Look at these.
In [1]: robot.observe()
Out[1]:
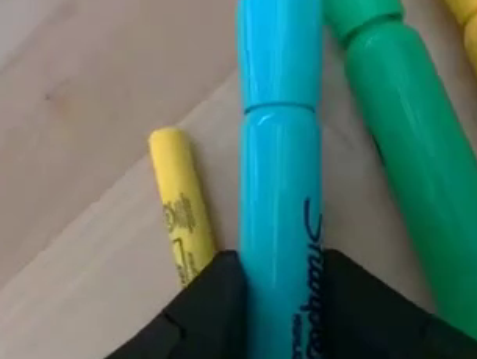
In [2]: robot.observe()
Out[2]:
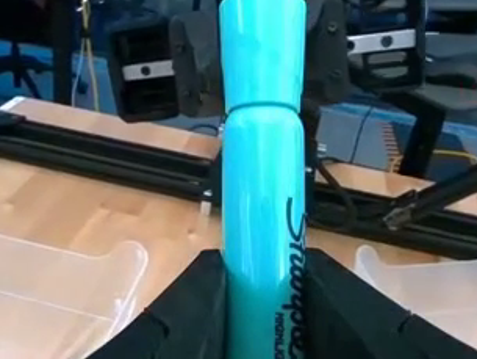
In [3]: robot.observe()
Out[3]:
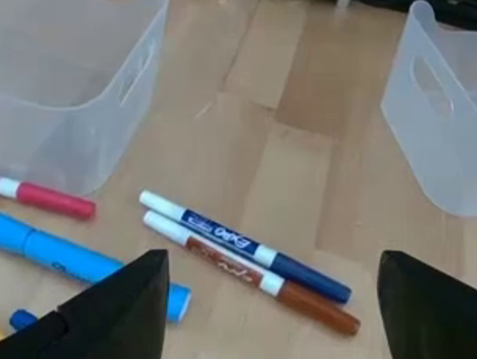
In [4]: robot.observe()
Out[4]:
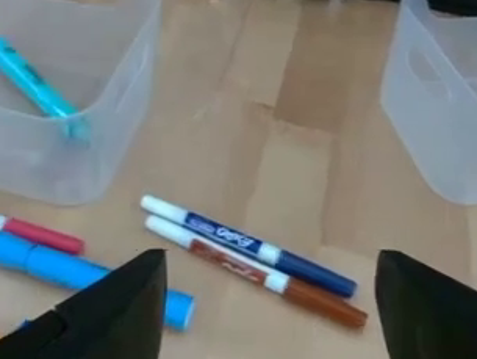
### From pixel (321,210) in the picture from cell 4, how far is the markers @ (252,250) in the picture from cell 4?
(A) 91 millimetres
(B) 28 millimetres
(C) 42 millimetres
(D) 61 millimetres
(D)

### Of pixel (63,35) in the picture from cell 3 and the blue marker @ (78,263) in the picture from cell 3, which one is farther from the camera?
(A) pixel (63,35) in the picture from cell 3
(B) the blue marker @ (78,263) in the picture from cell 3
(A)

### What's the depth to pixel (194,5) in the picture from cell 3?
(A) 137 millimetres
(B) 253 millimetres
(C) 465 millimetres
(C)

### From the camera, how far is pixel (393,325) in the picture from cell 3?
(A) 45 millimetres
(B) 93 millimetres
(B)

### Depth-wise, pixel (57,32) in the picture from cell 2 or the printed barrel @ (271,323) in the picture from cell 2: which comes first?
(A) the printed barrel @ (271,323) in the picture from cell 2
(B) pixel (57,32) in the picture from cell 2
(A)

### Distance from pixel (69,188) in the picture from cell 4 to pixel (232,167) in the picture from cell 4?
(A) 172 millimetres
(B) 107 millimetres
(B)

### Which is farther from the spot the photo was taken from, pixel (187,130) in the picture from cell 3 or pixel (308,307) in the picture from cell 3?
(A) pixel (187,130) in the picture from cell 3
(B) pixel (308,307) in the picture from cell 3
(A)

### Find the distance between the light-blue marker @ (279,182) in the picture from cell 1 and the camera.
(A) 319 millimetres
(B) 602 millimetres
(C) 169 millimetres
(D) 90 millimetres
(D)

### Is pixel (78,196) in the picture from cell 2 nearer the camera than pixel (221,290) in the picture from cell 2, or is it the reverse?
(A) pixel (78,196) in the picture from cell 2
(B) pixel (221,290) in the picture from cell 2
(B)

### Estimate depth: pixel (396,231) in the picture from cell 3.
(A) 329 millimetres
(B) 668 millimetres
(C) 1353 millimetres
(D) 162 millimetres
(A)

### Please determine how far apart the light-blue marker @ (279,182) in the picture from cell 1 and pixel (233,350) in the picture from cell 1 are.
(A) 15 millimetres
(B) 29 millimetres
(B)

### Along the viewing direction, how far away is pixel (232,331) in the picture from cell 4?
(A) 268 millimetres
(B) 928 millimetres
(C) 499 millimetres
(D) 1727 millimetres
(A)

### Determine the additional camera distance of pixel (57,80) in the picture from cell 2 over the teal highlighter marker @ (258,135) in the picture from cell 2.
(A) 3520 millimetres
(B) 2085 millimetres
(B)

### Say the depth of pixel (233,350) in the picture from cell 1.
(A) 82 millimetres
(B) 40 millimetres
(A)

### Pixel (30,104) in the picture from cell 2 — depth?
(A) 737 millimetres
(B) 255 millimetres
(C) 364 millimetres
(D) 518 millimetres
(A)

